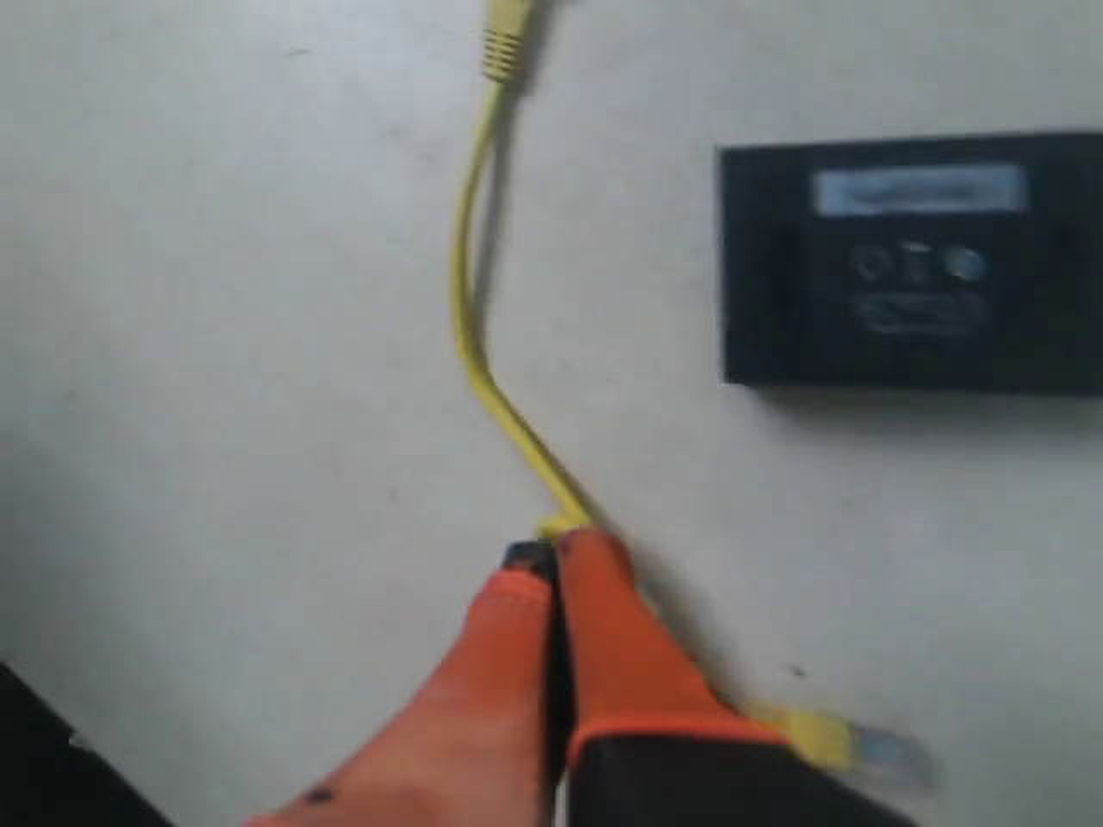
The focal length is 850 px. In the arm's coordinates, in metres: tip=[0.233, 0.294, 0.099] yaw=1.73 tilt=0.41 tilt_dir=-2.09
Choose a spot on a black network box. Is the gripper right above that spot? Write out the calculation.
Black network box: at (914, 259)
Spot straight below the gripper: (680, 468)
Error right in the image ≈ 0.050 m
Error up in the image ≈ 0.054 m
Image right, in the arm's axes = (cos(yaw), sin(yaw)) = (cos(1.73), sin(1.73)) = (-0.159, 0.987)
Image up, in the arm's axes = (-sin(yaw), cos(yaw)) = (-0.987, -0.159)
Move = error right × image right + error up × image up = 0.050 × (-0.159, 0.987) + 0.054 × (-0.987, -0.159) = (-0.061, 0.041) m
Goal = tip + move = (0.233, 0.294) + (-0.061, 0.041) = (0.172, 0.335) m
Length of the move = √((-0.061)² + 0.041²) = 0.073 m
Lined up (within 0.02 m)? 0.073 ≥ 0.02, so no
